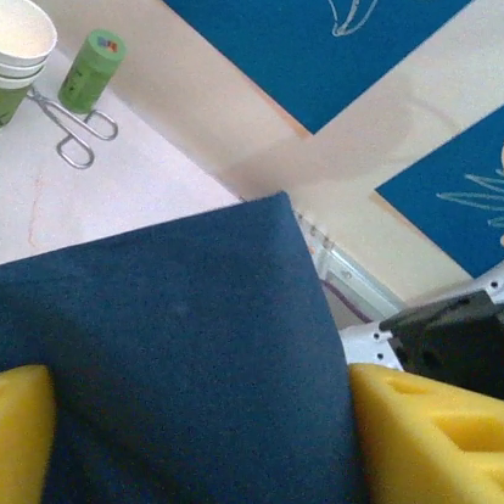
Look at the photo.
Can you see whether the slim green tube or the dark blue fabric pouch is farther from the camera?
the slim green tube

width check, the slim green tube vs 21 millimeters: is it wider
yes

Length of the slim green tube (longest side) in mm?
about 113 millimeters

